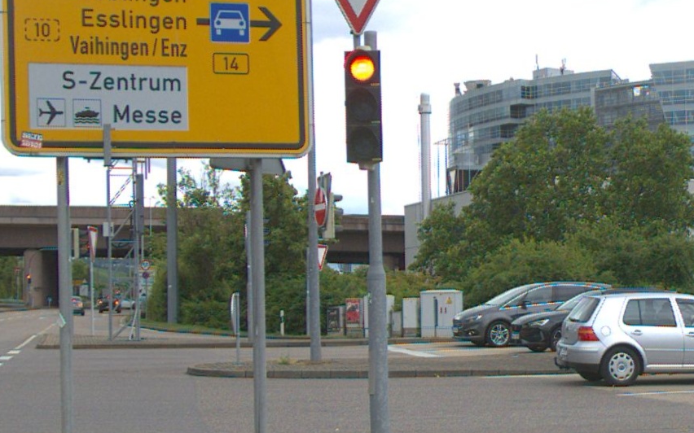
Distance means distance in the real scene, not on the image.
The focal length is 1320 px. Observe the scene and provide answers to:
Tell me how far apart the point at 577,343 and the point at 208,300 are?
4600 cm

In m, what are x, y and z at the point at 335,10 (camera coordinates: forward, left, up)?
(11.02, 0.08, 1.60)

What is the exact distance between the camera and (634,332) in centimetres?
2034

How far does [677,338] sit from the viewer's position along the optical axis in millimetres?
20389

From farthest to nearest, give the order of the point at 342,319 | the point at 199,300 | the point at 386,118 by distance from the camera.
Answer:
the point at 199,300
the point at 342,319
the point at 386,118

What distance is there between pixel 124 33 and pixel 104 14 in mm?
197

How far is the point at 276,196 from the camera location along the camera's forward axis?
57560mm

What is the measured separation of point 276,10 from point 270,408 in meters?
8.20

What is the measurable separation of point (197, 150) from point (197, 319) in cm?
5318

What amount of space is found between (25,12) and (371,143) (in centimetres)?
280

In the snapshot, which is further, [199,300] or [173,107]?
[199,300]

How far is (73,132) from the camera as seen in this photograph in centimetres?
1017

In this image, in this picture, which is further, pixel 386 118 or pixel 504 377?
pixel 504 377

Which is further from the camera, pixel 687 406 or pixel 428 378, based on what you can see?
pixel 428 378

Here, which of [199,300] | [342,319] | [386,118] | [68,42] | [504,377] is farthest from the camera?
[199,300]

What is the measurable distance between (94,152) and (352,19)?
101 inches

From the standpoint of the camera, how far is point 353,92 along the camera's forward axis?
11.1 meters

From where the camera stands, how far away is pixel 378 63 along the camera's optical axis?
11.0m

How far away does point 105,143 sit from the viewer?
33.5 ft

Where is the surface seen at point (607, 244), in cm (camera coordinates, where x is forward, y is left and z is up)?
(5315, -1061, -107)

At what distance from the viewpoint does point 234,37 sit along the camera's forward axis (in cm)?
1040

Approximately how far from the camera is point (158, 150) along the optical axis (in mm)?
10277

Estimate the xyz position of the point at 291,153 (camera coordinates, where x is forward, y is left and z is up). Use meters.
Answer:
(10.40, 0.42, 0.46)
